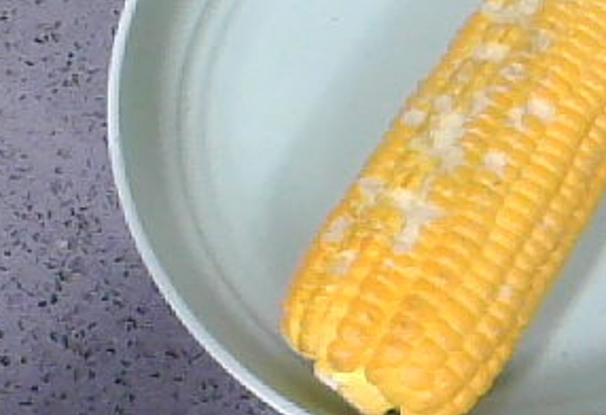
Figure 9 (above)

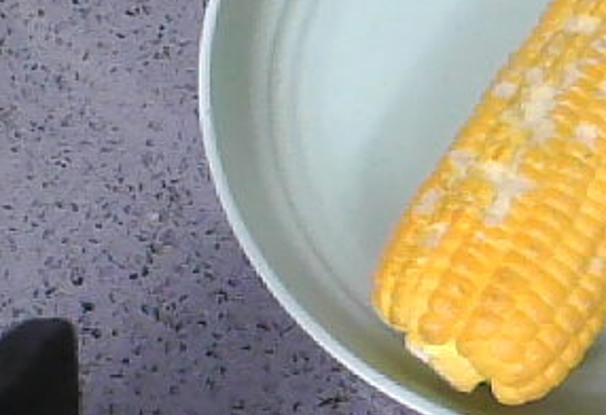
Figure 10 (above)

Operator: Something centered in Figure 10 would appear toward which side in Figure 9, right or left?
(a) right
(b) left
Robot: b
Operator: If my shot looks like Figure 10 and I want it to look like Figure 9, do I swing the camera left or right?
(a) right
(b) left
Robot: a
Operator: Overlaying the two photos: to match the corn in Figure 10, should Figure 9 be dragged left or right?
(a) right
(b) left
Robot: a
